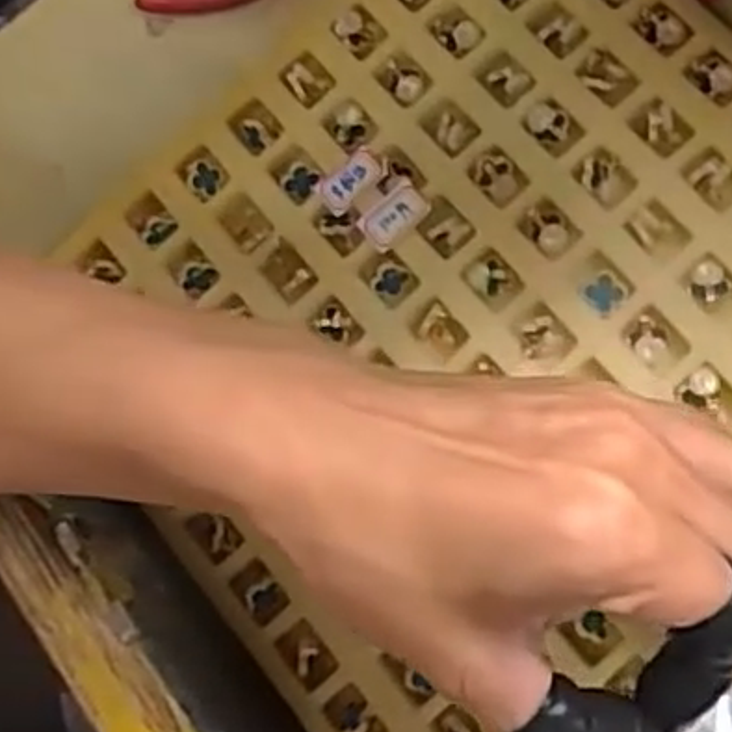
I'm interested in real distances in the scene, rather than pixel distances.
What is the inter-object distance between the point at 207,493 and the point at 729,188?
0.643ft

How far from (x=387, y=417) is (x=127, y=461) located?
0.07 meters

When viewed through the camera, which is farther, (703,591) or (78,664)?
(78,664)

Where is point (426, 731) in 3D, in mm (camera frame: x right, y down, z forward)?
(19, 113, 380)

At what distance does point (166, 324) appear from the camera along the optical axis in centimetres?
30.7

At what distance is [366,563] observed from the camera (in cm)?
28.6

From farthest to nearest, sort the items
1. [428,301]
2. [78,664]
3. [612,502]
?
1. [428,301]
2. [78,664]
3. [612,502]

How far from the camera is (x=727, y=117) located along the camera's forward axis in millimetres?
371

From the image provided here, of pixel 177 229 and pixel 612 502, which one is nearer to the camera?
pixel 612 502

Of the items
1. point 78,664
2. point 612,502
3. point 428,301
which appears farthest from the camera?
point 428,301

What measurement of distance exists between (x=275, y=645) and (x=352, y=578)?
0.12 metres

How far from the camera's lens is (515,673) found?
29.4 centimetres

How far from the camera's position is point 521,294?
38.4 cm

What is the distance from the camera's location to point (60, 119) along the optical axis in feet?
1.47

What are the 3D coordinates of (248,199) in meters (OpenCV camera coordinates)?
(-0.042, -0.059, 0.409)

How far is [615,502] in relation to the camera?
269 millimetres

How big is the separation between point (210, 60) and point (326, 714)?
0.23 m

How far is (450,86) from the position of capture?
15.65 inches

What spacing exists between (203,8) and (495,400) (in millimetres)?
223

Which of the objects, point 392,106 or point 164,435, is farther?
point 392,106

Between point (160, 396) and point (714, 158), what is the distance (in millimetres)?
197

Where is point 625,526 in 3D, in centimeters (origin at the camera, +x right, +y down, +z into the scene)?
(5.9, 3.6, 26.8)

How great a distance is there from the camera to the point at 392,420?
29.4 centimetres
